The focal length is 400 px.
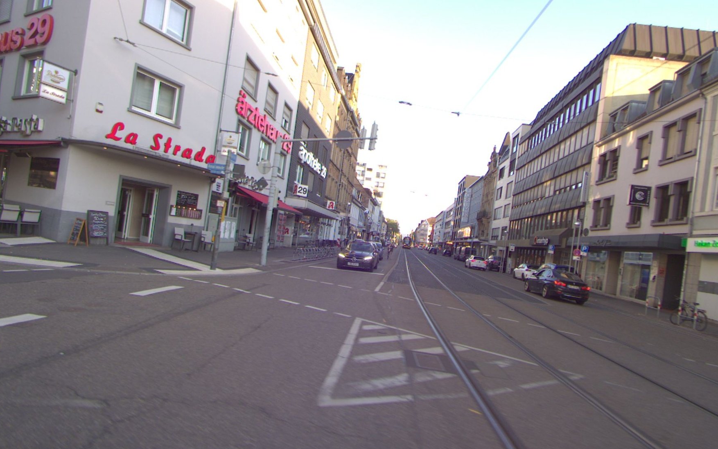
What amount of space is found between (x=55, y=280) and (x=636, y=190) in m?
27.5

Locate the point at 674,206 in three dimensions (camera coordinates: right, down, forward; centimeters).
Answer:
(1710, -95, 2137)

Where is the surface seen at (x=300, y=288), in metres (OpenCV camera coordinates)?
(-1.51, 1.60, 10.47)

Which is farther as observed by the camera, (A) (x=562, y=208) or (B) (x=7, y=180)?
(A) (x=562, y=208)

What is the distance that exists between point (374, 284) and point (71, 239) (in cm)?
996

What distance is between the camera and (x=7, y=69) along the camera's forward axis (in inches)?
641

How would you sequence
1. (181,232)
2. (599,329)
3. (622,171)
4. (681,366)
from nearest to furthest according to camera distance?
(681,366) < (599,329) < (181,232) < (622,171)

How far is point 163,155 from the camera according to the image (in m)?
16.1

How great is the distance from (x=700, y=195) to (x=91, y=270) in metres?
25.3

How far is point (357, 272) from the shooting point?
1793 centimetres

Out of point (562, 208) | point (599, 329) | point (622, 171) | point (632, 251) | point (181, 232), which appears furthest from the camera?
point (562, 208)

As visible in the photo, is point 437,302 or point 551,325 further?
point 437,302

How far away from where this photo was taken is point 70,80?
13784mm

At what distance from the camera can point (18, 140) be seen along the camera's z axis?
14117mm

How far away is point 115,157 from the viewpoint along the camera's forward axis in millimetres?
14608

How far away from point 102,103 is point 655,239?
25.1m

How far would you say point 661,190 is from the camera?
74.9ft

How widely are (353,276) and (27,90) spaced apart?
1429cm

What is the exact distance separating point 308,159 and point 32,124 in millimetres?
20767

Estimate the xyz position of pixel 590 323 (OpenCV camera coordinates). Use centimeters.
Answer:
(654, 270, 1116)

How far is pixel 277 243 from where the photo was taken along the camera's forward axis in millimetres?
28643

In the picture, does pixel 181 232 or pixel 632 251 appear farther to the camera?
pixel 632 251

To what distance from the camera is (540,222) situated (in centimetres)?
4329
